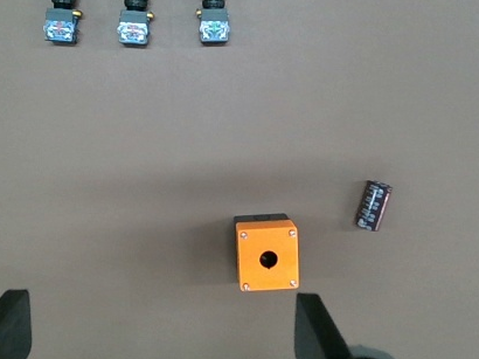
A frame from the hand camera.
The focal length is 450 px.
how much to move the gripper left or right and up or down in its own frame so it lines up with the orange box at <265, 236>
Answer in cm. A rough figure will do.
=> 10 to the right / 10 down
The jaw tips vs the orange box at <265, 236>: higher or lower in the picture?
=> lower
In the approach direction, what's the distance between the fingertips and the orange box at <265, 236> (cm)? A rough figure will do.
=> 38
